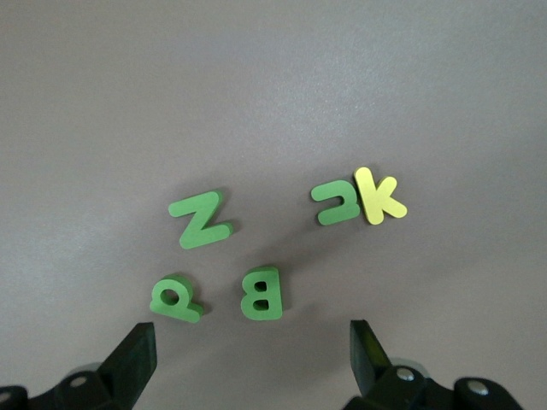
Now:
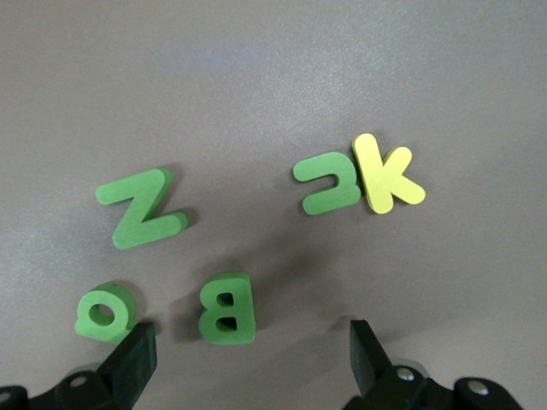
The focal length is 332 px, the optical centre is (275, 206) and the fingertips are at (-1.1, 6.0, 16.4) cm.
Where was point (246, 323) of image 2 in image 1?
[275, 305]
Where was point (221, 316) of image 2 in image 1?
[257, 299]
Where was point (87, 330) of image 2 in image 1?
[159, 308]
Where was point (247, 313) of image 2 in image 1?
[276, 296]
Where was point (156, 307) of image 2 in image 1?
[209, 291]
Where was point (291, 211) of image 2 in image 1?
[310, 222]
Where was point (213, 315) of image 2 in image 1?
[251, 298]
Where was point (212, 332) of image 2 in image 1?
[250, 311]
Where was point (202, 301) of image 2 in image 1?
[243, 287]
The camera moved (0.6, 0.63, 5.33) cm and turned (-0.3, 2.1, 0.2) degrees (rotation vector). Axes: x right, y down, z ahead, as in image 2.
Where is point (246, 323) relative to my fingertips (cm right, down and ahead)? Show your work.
Match in image 1: (275, 305)
Lens distortion: small
Without the rotation = (275, 305) rotated by (0.3, -2.1, -0.2) degrees = (263, 303)
Parallax in y = 303 − 323 = -20 px
Pixels from centre = 303 − 206 = 97 px
Depth = (focal length × move down − pixels from centre × move ahead) / parallax = (332 × 0.63 − 97 × 5.33) / (-20) = (209.16 − 517.01) / (-20) = -307.85 / (-20) = 15.4 cm
Right of the camera = (x − centre x) × depth / focal length = (246 − 275) × 15.4 / 332 = -1.3 cm
Down from the camera = (y − centre y) × depth / focal length = (323 − 206) × 15.4 / 332 = 5.4 cm
From the fingertips = (right, down, depth) − fingertips = (-1.3, 5.4, 15.4) − (-1.1, 6.0, 16.4) = (-0.2, -0.6, -1.0) cm
Would closing now pinch that exact spot? yes
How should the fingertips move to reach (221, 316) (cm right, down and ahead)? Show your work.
Match in image 1: (257, 299)
Lens distortion: small
Without the rotation = (257, 299) rotated by (0.3, -2.1, -0.2) degrees = (245, 297)
Parallax in x = 245 − 221 = 24 px
Pixels from centre = 245 − 275 = -30 px
Depth = (focal length × move right − pixels from centre × move ahead) / parallax = (332 × 0.6 − (-30) × 5.33) / 24 = (199.2 − (-159.9)) / 24 = 359.1 / 24 = 15.0 cm
Right of the camera = (x − centre x) × depth / focal length = (221 − 275) × 15.0 / 332 = -2.4 cm
Down from the camera = (y − centre y) × depth / focal length = (316 − 206) × 15.0 / 332 = 5.0 cm
From the fingertips = (right, down, depth) − fingertips = (-2.4, 5.0, 15.0) − (-1.1, 6.0, 16.4) = (-1.3, -1.0, -1.4) cm
Would closing now pinch that exact spot? maybe
